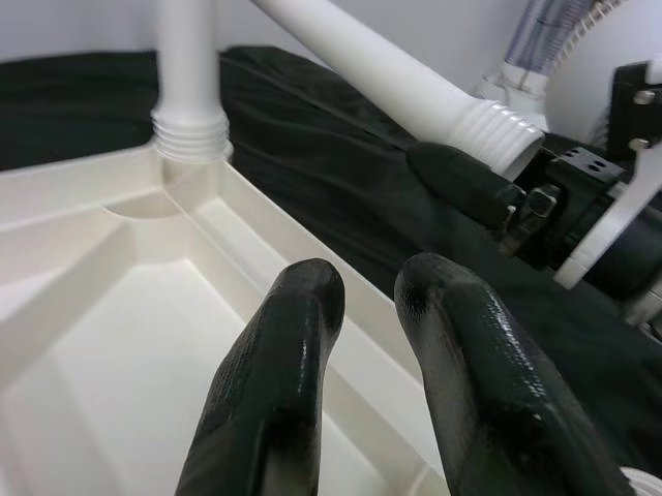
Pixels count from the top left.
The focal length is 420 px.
Measure the surface at <74, 269> to the surface at <614, 96>, straight line.
Answer: 27.4 cm.
depth from camera for the surface at <572, 282>
Answer: 20.3 cm.
closer to camera: the surface at <293, 305> or the surface at <74, 269>?
Answer: The surface at <293, 305>.
Find the distance between the surface at <293, 305> and the surface at <433, 155>.
Answer: 18.2 cm.
Estimate depth: the surface at <614, 96>.
Answer: 19.1 cm.
How much distance separates the camera from the surface at <47, 336>?
Answer: 19.5 cm.
I'd like to know which is nearer the camera: the surface at <332, 110> or the surface at <433, 155>.
Answer: The surface at <433, 155>.
